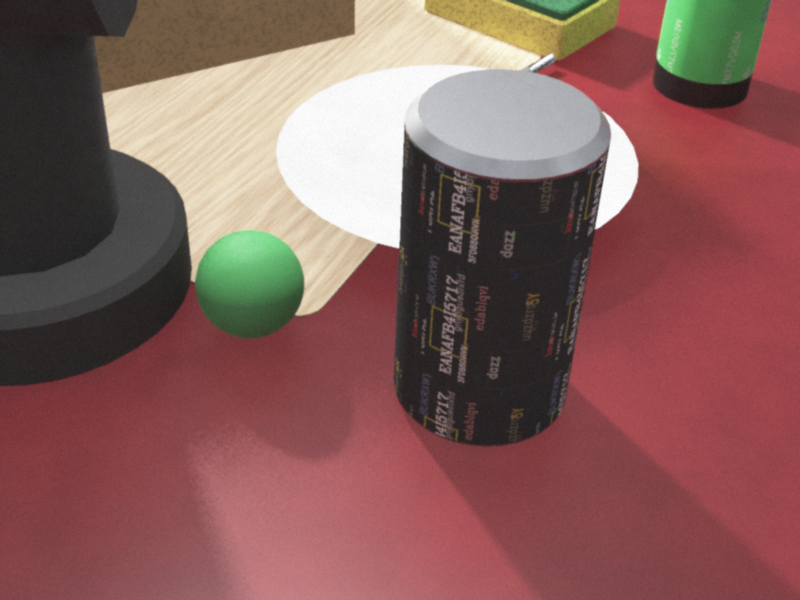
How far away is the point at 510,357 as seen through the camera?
0.38m

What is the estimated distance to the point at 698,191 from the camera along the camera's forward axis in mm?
550

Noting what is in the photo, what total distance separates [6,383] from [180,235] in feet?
0.29

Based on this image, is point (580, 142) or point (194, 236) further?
point (194, 236)

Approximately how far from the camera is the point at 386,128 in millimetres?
574

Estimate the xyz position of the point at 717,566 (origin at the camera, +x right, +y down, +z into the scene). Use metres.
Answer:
(0.105, 0.088, 0.373)

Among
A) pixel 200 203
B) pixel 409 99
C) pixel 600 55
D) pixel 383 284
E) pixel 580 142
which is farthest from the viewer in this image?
pixel 600 55

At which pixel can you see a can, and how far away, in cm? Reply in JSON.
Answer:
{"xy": [494, 251], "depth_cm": 35.2}

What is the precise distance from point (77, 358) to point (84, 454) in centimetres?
4.0

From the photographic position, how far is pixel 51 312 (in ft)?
1.34

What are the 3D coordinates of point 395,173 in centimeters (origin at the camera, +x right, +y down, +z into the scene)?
(-0.2, -6.1, 54.4)

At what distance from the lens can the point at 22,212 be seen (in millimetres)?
407

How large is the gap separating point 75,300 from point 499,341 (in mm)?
157

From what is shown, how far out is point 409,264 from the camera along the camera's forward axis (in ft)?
1.24

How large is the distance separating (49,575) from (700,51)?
420mm

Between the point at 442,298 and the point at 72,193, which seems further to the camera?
the point at 72,193

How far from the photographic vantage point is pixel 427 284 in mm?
373

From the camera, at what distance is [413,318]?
0.39m
